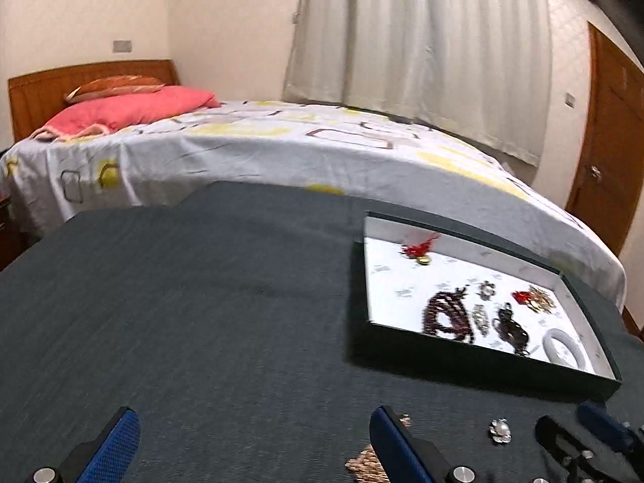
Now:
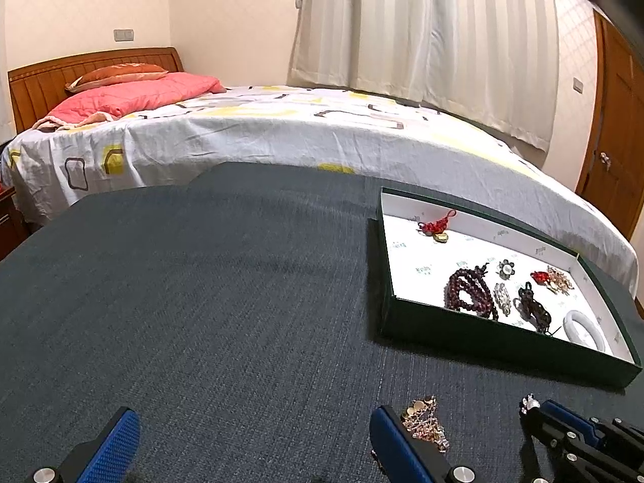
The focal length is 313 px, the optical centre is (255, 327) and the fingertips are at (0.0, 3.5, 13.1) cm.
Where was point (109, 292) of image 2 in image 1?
[103, 309]
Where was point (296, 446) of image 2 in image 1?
[276, 459]
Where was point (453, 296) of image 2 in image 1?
[430, 319]
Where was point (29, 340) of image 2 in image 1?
[25, 352]
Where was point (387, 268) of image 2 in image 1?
[366, 292]
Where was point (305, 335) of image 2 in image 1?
[286, 356]
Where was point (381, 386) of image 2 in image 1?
[357, 405]
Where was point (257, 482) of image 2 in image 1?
out of view
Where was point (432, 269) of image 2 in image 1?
[412, 292]
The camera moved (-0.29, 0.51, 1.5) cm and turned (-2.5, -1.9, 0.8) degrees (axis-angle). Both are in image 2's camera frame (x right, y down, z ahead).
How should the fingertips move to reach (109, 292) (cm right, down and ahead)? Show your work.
Match in image 1: (103, 309)
Lens distortion: too large to triangulate
Depth by eye ≈ 24.9 cm
Right of the camera ≈ -12.7 cm
Down from the camera ≈ -3.0 cm
Offset = (right, down, depth) - fingertips = (-12.7, -3.0, 24.9) - (0.0, 3.5, 13.1) = (-12.7, -6.5, 11.8) cm
Would the fingertips close on that exact spot? no
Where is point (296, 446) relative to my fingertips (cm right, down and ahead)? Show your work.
Match in image 1: (276, 459)
Lens distortion: small
With the camera's turn undone = (276, 459) rotated by (2.5, 1.9, -0.8) degrees = (288, 443)
Shift in x = 288 - 296 = -8 px, too small to triangulate
Depth by eye ≈ 15.7 cm
Right of the camera ≈ 2.2 cm
Down from the camera ≈ 6.4 cm
Offset = (right, down, depth) - fingertips = (2.2, 6.4, 15.7) - (0.0, 3.5, 13.1) = (2.2, 2.9, 2.6) cm
Would the fingertips close on that exact spot? no
